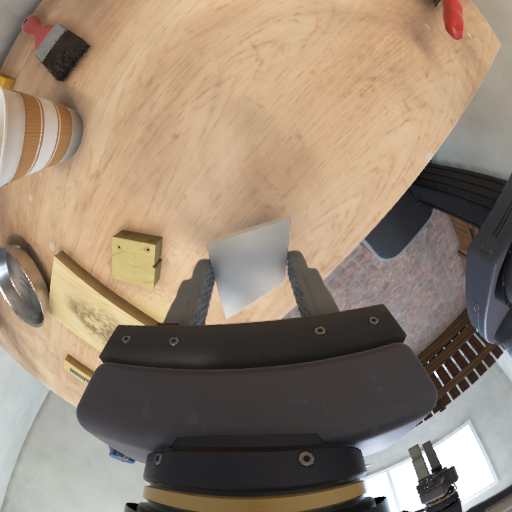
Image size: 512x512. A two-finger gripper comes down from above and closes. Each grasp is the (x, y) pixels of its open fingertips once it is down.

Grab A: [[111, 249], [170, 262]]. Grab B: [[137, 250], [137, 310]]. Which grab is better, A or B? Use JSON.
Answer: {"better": "A", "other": "finger_hits_object"}

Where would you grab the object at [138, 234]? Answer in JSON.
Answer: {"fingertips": [[137, 219], [143, 288]]}

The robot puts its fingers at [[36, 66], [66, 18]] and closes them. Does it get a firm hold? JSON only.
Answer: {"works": true}

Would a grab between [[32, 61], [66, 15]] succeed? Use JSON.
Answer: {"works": true}

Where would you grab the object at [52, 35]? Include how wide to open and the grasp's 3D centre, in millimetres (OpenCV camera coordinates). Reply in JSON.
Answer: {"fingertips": [[35, 64], [69, 18]], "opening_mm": 73, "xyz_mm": [-257, -270, 79]}

